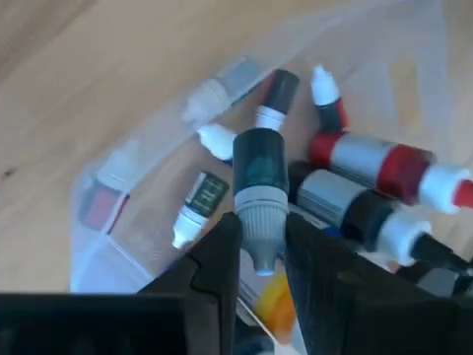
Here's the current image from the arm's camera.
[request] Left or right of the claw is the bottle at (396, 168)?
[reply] right
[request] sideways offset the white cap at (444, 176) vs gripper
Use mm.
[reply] right: 107
